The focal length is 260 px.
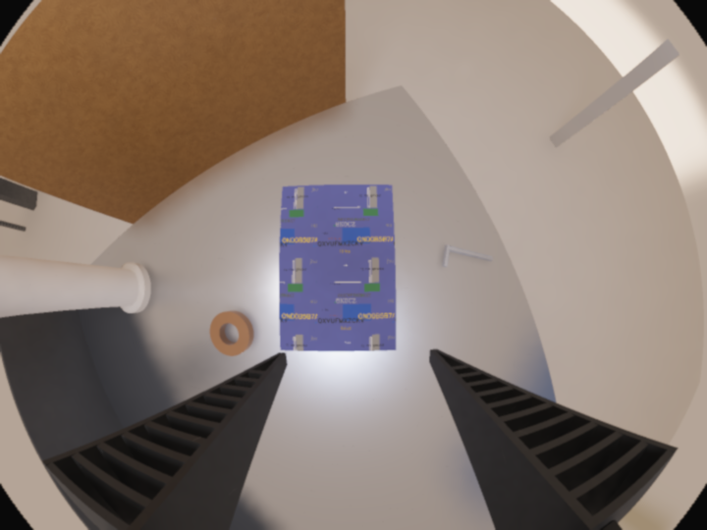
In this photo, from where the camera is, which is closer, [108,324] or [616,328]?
[108,324]

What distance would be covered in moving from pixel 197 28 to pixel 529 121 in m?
1.719

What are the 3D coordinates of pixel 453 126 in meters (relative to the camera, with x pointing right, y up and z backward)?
(0.520, 0.725, -1.146)

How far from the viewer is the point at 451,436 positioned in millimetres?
338

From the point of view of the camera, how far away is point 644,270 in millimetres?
1109

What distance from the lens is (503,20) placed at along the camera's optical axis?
130.3 cm

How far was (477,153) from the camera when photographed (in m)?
1.134

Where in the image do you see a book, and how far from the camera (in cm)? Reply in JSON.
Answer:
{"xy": [337, 268], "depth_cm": 34.9}

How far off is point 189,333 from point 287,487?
31.7 centimetres

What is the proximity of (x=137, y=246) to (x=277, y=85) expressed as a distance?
1.677 ft

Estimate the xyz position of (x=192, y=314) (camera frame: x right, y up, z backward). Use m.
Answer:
(-0.254, -0.078, -0.349)

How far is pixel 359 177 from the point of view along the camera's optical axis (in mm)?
373

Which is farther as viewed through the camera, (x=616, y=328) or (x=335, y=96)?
(x=616, y=328)

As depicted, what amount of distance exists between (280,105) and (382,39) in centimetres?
121.6

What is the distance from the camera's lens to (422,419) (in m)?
0.341

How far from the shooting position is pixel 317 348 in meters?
0.339

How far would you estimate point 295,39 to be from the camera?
1.372ft

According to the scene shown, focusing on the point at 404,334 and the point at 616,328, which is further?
the point at 616,328
